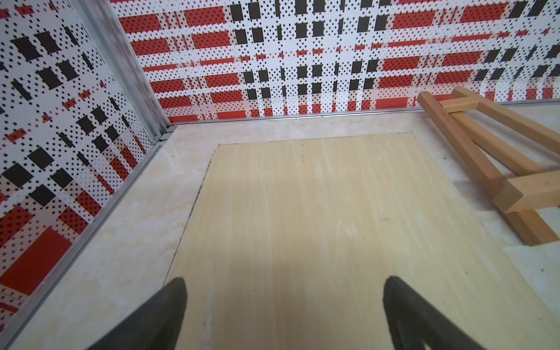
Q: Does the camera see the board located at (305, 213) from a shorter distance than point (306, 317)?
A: nope
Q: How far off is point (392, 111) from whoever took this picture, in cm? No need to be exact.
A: 42 cm
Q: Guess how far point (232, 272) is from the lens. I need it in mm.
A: 193 mm
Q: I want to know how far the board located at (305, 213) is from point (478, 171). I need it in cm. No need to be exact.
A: 22 cm
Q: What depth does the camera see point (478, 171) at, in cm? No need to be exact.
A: 25 cm
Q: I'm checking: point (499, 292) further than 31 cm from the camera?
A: nope
